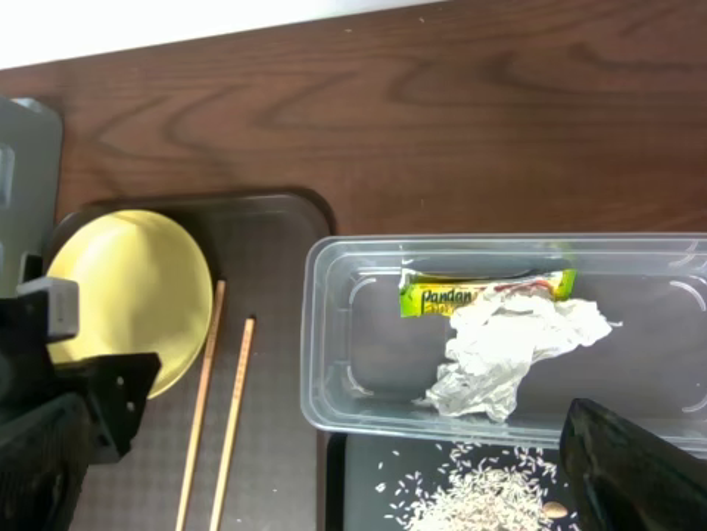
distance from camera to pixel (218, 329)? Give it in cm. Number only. 44.5
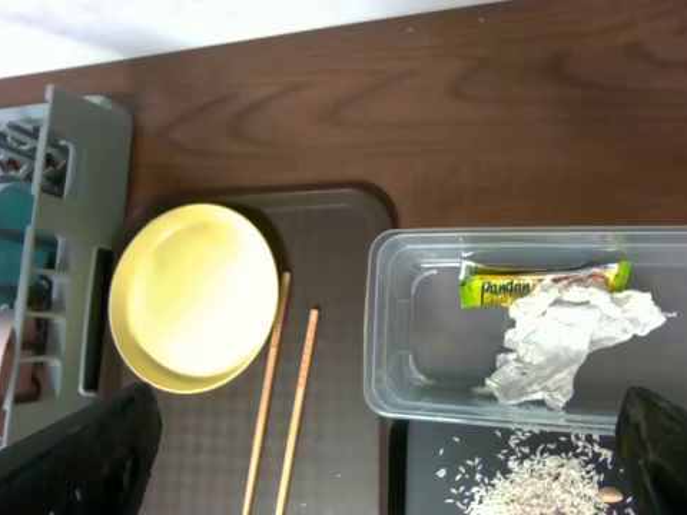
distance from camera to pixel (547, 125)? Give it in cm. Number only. 42.1
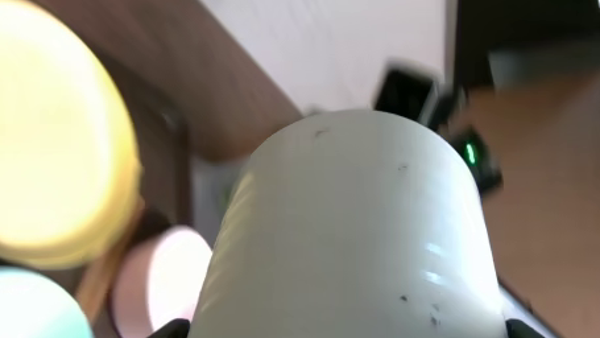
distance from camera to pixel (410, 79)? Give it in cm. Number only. 31.6
